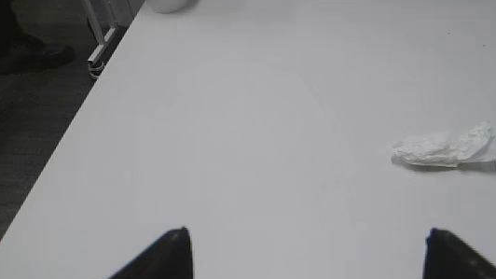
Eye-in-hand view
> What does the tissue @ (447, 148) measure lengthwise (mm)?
99
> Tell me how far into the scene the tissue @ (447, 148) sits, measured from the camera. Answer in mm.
455
